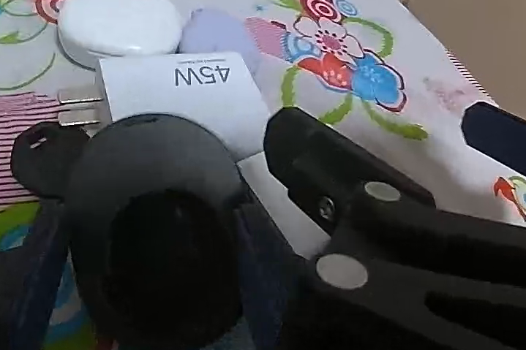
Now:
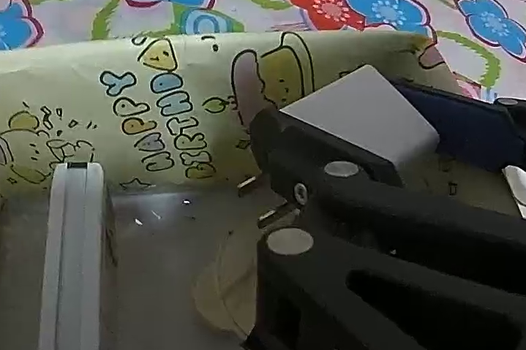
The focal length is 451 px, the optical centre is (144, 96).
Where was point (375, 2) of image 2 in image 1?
out of view
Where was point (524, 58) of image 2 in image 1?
out of view
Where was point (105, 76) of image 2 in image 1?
out of view
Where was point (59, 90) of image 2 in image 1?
out of view
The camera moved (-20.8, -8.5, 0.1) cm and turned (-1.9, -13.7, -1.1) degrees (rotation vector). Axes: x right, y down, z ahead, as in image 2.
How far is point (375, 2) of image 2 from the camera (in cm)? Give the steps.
In image 1: out of view, so can't triangulate
Depth by eye ≈ 31.3 cm
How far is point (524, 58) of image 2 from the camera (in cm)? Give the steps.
In image 1: out of view, so can't triangulate
Depth by eye ≈ 27.1 cm
